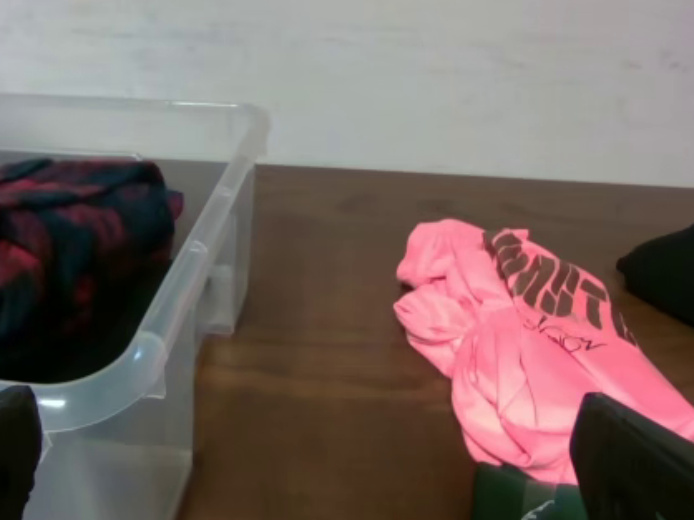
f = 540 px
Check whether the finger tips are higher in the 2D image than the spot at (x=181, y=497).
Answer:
yes
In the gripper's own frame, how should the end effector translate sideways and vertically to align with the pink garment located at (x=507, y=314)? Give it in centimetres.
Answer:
right by 12.3 cm, down by 11.0 cm
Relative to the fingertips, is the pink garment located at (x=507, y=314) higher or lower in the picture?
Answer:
higher
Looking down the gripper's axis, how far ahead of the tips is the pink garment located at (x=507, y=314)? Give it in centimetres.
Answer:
21.0 cm
